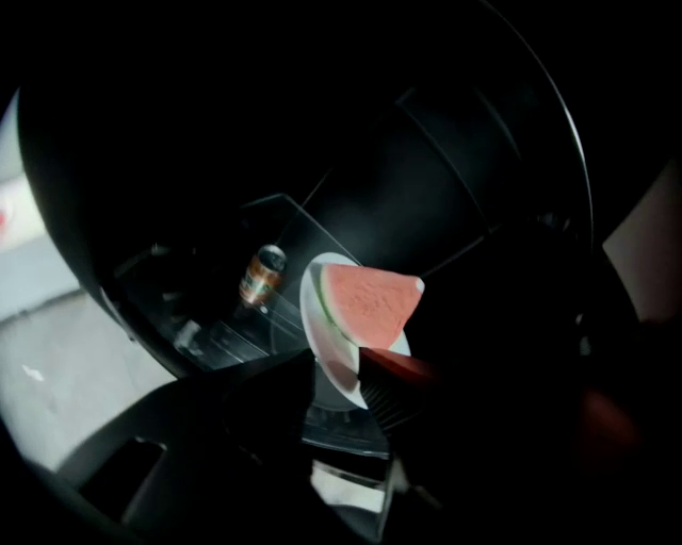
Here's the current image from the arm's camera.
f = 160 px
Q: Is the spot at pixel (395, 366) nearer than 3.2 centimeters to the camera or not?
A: no
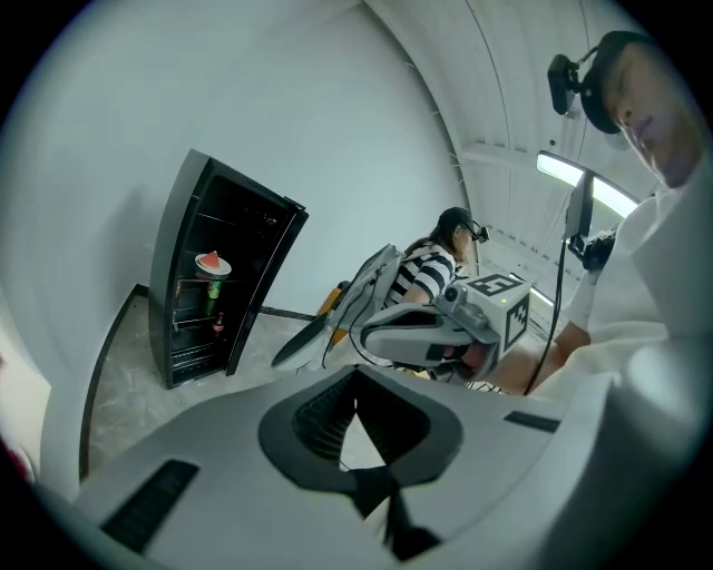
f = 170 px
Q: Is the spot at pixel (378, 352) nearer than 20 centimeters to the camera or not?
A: yes
